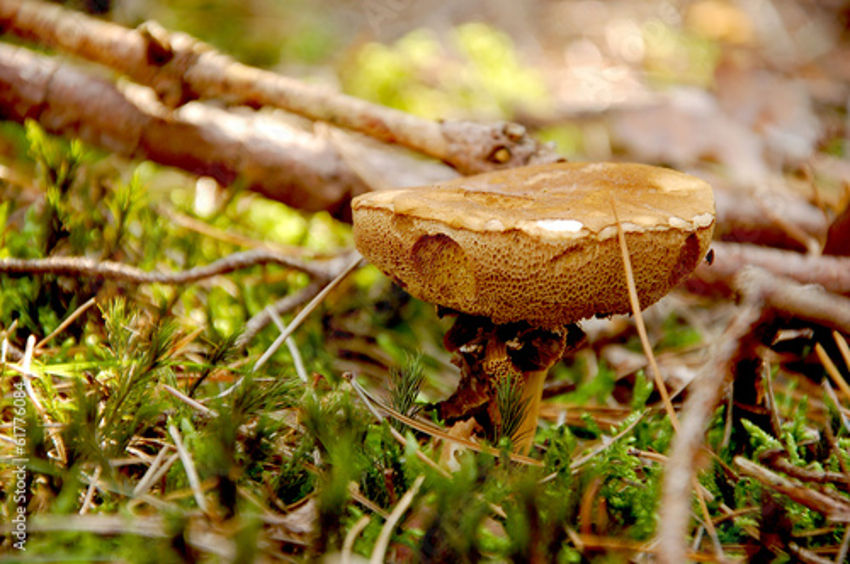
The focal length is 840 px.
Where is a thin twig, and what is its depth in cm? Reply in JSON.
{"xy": [308, 311], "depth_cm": 20.8}
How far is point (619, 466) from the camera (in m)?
0.180
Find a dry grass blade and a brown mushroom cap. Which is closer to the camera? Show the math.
Dry grass blade: pixel (436, 428), depth ≈ 18.3 cm
Brown mushroom cap: pixel (539, 238), depth ≈ 14.9 cm
Depths: 14.9 < 18.3
Closer to the camera: brown mushroom cap
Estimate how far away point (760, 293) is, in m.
0.166
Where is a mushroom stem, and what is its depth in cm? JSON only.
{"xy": [502, 367], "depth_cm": 17.8}
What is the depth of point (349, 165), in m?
0.279
